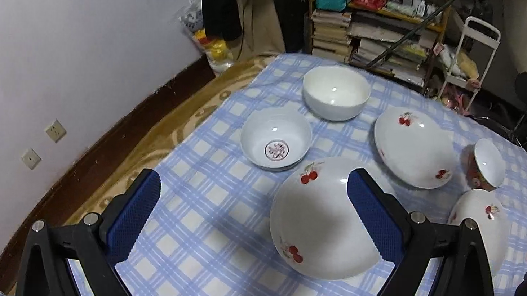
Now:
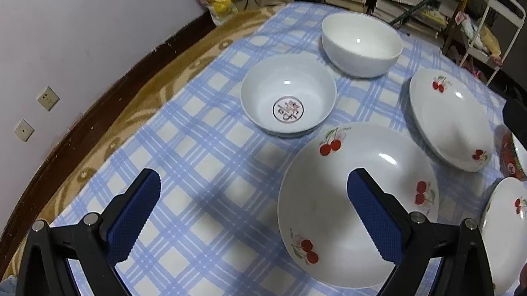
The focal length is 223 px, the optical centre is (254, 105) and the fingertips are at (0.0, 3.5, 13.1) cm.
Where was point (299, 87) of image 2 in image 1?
[284, 132]
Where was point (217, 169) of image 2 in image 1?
[223, 196]
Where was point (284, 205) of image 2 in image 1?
[274, 219]
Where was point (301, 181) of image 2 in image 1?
[287, 202]
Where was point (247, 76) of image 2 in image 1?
[245, 124]
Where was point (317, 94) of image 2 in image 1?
[298, 138]
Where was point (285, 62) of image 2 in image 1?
[273, 113]
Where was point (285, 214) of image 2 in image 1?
[276, 227]
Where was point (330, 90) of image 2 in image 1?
[308, 134]
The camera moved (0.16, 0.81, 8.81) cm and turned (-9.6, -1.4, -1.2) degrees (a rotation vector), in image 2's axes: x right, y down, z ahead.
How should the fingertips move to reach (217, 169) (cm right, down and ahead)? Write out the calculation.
Match in image 1: (223, 196)
Lens distortion: too large to triangulate
Depth ≈ 25.8 cm
Right of the camera ≈ -4.5 cm
Down from the camera ≈ 7.6 cm
Offset = (right, down, depth) − fingertips = (-4.5, 7.6, 25.8) − (0.0, 3.5, 13.1) = (-4.5, 4.1, 12.7) cm
Between the fingers? no
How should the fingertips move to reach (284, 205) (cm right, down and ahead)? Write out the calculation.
Match in image 1: (274, 219)
Lens distortion: too large to triangulate
Depth ≈ 20.6 cm
Right of the camera ≈ 3.0 cm
Down from the camera ≈ 10.0 cm
Offset = (right, down, depth) − fingertips = (3.0, 10.0, 20.6) − (0.0, 3.5, 13.1) = (3.0, 6.5, 7.5) cm
Between the fingers? no
